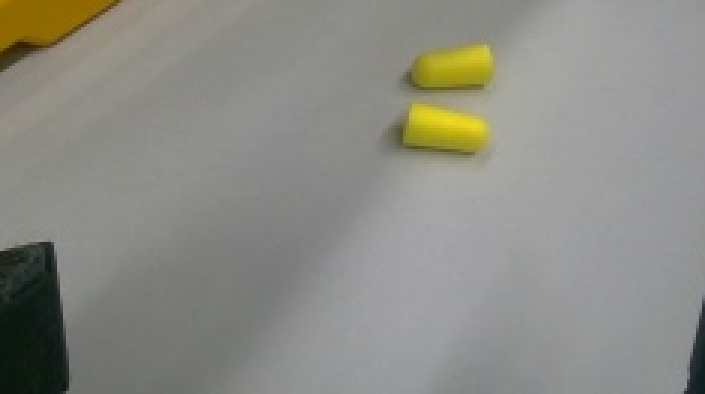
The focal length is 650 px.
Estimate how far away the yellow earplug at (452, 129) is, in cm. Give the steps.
Real span ≈ 2.5 cm
Edge pixels: (404, 124), (487, 134)
Apparent span = √((487 − 404)² + (134 − 124)²) = 84 px
Depth = focal length × real span ÷ apparent span = 650 × 2.5 ÷ 84 = 19.3 cm
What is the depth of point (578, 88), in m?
0.219
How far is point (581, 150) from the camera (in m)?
0.202
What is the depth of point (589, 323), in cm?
16.8
